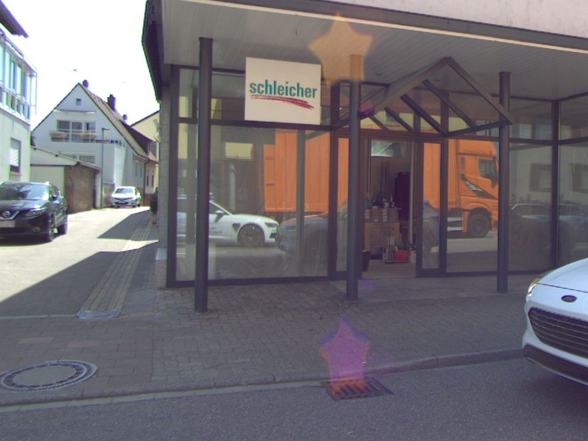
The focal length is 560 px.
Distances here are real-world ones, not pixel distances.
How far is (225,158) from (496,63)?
4344 millimetres

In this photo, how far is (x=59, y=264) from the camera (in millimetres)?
10911

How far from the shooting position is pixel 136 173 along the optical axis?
51.7 m

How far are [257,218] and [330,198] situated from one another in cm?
123

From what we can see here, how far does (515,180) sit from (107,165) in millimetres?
38285

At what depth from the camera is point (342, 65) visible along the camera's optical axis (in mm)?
8500

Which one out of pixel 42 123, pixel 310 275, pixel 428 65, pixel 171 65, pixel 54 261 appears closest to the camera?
pixel 428 65

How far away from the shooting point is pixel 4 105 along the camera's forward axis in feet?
68.4

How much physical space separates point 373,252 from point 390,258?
965 mm

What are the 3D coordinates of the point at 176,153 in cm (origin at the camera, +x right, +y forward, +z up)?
(-174, 873, 97)

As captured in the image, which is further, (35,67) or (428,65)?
(35,67)

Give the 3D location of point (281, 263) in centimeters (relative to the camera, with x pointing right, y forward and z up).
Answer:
(-18, 922, -67)

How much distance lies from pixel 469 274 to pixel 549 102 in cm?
363

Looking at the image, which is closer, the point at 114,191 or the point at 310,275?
the point at 310,275

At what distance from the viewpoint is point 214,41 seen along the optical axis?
749cm

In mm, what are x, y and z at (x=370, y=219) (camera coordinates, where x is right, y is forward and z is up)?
(1714, 12352, 7)

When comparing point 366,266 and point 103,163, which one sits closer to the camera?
point 366,266

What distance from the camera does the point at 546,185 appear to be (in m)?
10.3

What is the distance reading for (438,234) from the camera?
9.71 meters

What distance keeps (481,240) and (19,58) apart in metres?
19.4

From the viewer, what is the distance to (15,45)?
72.1 feet

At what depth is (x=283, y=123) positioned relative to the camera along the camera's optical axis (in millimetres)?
9033

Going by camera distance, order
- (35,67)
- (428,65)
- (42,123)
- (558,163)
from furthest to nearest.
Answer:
(42,123) > (35,67) > (558,163) > (428,65)
